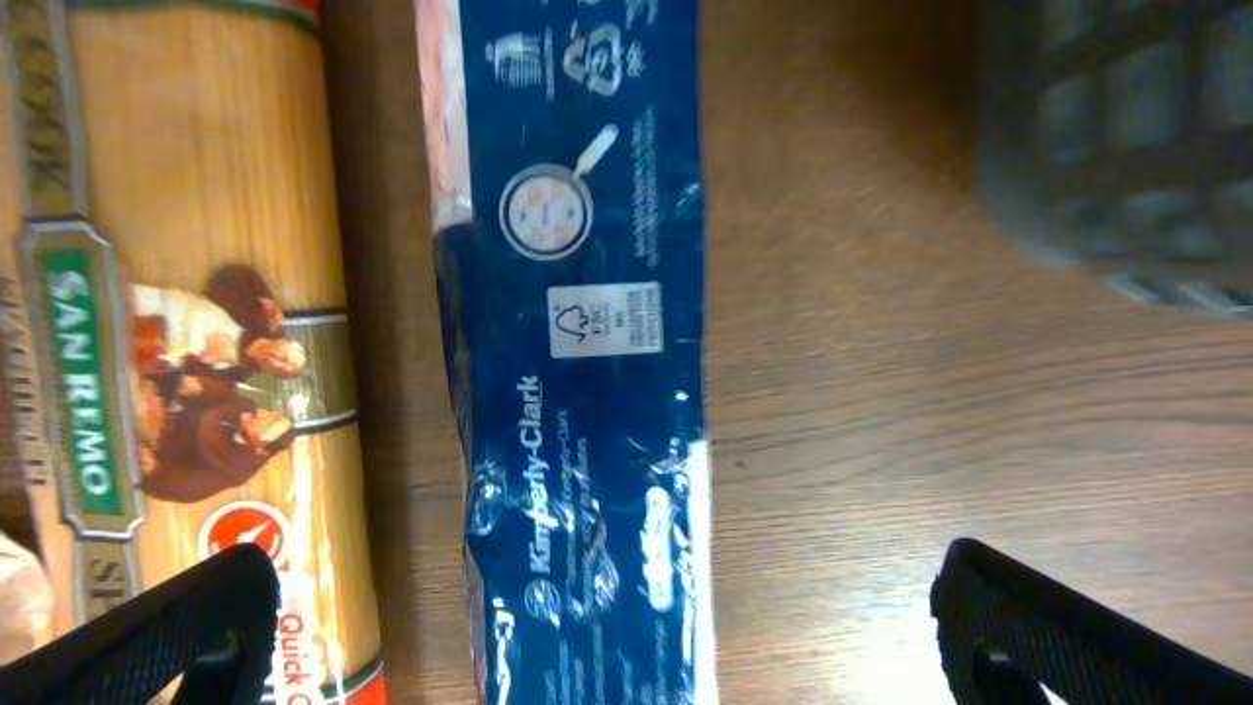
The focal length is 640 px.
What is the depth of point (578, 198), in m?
0.12
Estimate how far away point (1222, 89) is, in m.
0.12
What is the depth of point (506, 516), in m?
0.13
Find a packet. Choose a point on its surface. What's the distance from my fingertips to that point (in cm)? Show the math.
Where the fingertips would meet: at (622, 579), depth ≈ 9.5 cm
Packet: at (558, 77), depth ≈ 11.6 cm
Forward = object depth - fingertip depth = 11.6 - 9.5 = 2.1 cm
Right of the fingertips ≈ -1.2 cm
Down from the fingertips ≈ -8.5 cm
Straight-line distance = √(forward² + right² + down²) = √(2.1² + (-1.2)² + (-8.5)²) = 8.8 cm
